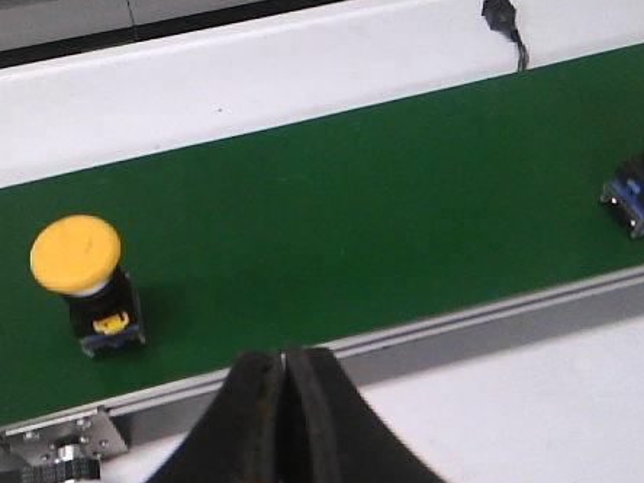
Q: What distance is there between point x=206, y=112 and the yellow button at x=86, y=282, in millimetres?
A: They're about 259 millimetres apart.
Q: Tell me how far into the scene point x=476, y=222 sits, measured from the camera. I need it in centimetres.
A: It's 39.0 centimetres away.
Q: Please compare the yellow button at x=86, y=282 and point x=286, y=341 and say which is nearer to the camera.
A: The yellow button at x=86, y=282 is in front.
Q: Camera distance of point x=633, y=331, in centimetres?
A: About 43.4 centimetres.
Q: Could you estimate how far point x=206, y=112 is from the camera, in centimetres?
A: Somewhere near 52.5 centimetres.
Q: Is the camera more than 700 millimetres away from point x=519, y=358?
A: nope
